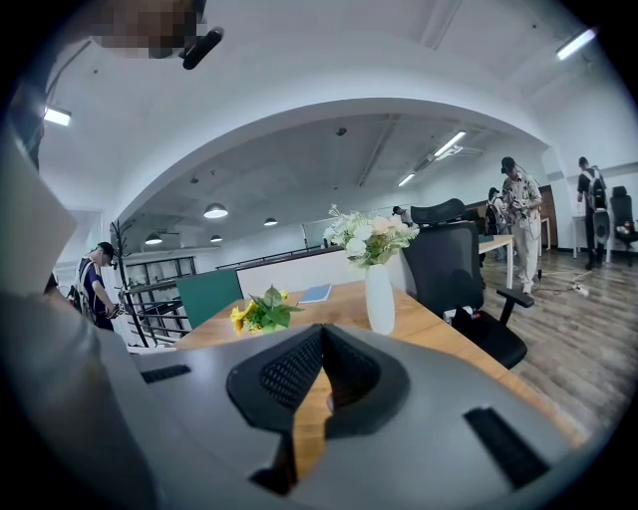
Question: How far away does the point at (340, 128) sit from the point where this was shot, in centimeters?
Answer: 214.4 centimeters.

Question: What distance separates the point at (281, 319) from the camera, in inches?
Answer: Close to 14.4 inches.

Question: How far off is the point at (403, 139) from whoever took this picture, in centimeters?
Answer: The depth is 317.4 centimeters.

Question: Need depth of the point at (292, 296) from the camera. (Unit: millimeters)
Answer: Approximately 866 millimeters.

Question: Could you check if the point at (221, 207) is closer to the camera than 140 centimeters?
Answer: no

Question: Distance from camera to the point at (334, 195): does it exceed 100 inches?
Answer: yes

